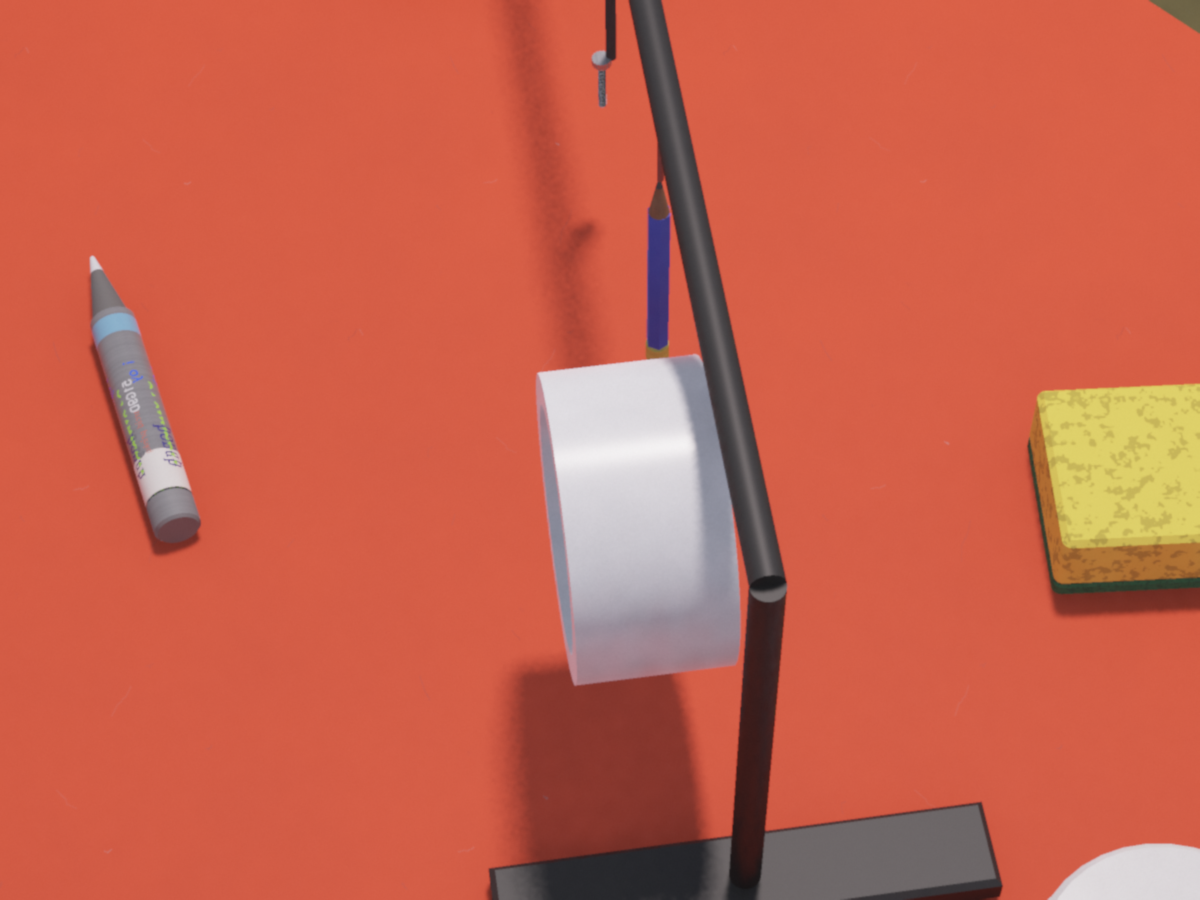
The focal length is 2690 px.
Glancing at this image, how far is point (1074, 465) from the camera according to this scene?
0.911m

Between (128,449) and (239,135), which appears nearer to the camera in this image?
(128,449)

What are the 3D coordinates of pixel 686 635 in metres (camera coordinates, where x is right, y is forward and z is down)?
(0.025, 0.776, 0.054)

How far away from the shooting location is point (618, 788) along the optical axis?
880mm

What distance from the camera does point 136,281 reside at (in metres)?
1.001

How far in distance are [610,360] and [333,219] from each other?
4.89 inches

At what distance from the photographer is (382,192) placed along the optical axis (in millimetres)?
1025

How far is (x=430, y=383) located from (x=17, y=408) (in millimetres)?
149

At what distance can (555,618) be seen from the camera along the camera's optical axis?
3.008 ft

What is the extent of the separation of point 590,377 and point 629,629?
7.6 cm

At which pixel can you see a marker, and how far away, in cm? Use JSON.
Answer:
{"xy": [141, 414], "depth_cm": 94.7}

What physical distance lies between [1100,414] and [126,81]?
0.405 meters

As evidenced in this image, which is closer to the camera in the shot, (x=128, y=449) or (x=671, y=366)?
(x=671, y=366)

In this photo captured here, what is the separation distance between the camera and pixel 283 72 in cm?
106.0

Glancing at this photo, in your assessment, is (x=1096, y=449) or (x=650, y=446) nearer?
(x=650, y=446)

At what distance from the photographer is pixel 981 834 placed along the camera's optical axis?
85.6 centimetres

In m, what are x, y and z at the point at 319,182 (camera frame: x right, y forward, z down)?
(-0.107, 1.028, -0.102)

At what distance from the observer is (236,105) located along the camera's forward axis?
1050 mm
